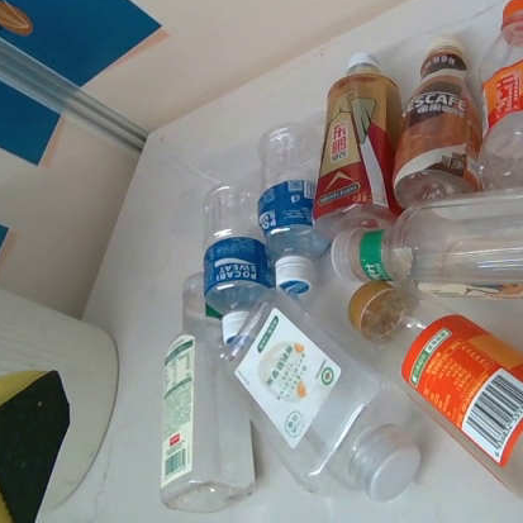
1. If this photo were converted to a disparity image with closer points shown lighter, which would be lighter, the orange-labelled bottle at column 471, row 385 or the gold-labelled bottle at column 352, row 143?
The orange-labelled bottle.
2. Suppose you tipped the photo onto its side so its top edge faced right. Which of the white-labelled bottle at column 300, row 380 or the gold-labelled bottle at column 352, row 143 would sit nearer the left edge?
The white-labelled bottle.
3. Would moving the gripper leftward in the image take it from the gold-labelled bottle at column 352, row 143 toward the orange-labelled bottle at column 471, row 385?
No.
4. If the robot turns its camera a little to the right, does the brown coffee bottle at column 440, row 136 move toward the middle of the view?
Yes.
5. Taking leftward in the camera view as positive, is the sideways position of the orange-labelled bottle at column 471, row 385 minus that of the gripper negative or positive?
Negative.
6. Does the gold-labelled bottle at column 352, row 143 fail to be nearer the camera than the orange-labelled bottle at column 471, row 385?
Yes.
